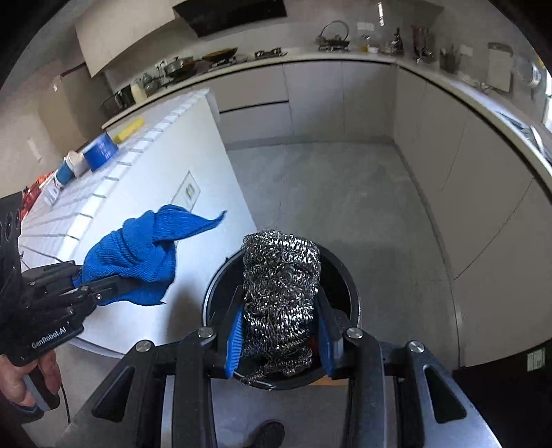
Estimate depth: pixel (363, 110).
1.36 m
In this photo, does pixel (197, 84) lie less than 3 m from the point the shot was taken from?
yep
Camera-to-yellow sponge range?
0.36 m
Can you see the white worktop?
yep
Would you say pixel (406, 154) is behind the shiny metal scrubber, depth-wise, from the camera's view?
yep
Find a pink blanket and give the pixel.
no pink blanket in view
